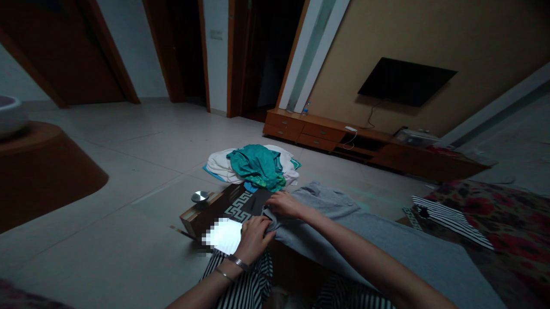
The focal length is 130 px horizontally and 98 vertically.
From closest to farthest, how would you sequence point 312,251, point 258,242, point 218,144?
point 258,242 → point 312,251 → point 218,144

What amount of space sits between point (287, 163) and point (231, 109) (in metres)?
2.35

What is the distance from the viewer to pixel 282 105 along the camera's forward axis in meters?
2.03

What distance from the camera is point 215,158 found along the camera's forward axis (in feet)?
2.06

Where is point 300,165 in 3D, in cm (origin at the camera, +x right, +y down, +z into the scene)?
(14.0, 8.2, 74.4)

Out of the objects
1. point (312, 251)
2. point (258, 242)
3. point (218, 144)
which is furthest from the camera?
point (218, 144)

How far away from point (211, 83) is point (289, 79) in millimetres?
1282

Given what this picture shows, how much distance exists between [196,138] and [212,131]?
0.36m

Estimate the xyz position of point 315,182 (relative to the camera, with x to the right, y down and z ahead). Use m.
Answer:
(0.181, 0.165, 0.592)

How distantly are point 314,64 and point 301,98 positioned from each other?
0.47m

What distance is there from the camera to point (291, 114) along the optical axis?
6.726 feet

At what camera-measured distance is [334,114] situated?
75.59 inches

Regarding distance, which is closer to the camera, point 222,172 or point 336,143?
point 222,172

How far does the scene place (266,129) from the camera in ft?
6.10

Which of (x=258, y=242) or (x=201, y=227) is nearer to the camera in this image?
(x=258, y=242)

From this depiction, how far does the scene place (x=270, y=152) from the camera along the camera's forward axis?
0.64 metres

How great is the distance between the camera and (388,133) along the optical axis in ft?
5.83

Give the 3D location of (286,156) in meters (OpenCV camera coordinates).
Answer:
(0.064, 0.014, 0.754)

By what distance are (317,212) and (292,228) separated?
0.12 m

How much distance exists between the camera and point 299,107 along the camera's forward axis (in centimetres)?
195.9

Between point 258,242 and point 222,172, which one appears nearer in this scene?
point 258,242

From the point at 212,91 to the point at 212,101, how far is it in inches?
7.45

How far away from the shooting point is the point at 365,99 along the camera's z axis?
1.75 metres
